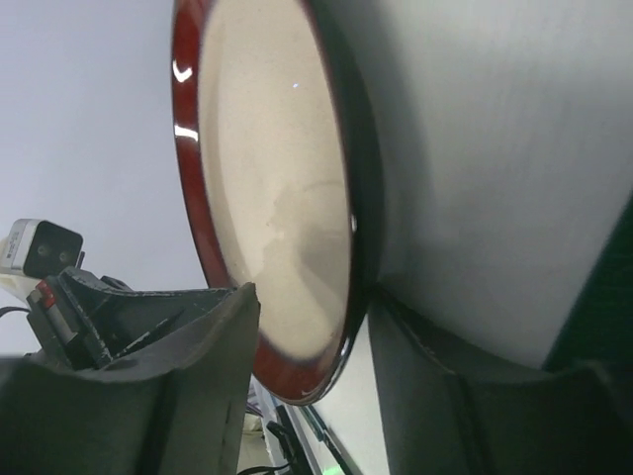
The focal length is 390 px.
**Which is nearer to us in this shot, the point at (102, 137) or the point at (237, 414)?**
point at (237, 414)

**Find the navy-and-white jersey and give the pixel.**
Not in the image

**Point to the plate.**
(278, 189)

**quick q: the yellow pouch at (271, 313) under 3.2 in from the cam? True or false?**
Not found

